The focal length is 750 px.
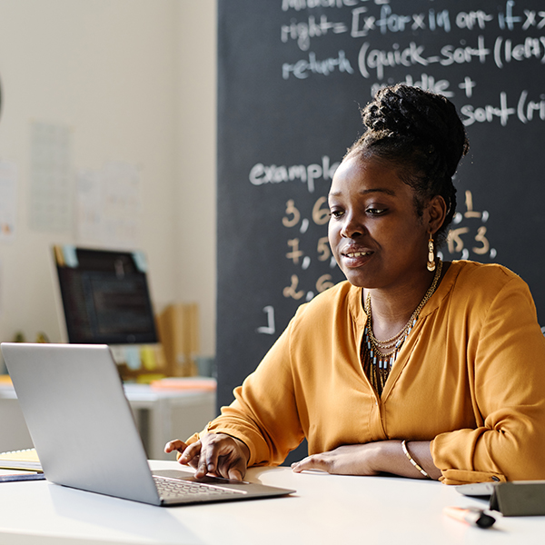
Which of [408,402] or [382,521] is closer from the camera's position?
[382,521]

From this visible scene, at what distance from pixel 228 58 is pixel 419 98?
102 centimetres

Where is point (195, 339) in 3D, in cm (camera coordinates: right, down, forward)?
(-36, 31, 354)

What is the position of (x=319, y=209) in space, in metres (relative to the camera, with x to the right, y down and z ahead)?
(0.14, -0.19, 2.22)

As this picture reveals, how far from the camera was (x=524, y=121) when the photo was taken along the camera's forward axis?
1.96 metres

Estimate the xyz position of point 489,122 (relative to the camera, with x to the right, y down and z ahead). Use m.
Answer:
(0.58, -0.40, 2.00)

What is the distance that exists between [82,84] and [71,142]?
0.28 m

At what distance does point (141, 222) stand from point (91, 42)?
87 cm

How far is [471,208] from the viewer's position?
2.02 metres

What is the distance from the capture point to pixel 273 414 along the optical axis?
1.55m

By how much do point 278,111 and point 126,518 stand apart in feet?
5.20

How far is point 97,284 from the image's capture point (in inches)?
123

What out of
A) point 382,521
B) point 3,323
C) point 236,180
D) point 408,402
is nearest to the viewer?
point 382,521

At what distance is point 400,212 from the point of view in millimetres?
1457

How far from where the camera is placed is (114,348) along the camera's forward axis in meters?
3.09

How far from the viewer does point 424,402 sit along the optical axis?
138 centimetres

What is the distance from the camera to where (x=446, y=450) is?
4.05ft

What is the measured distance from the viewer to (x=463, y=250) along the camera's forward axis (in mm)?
2039

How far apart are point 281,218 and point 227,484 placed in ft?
4.05

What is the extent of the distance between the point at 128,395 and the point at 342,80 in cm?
135

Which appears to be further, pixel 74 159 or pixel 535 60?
pixel 74 159

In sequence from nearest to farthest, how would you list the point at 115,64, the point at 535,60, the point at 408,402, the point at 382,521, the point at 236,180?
the point at 382,521 → the point at 408,402 → the point at 535,60 → the point at 236,180 → the point at 115,64

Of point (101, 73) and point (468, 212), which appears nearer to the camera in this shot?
point (468, 212)
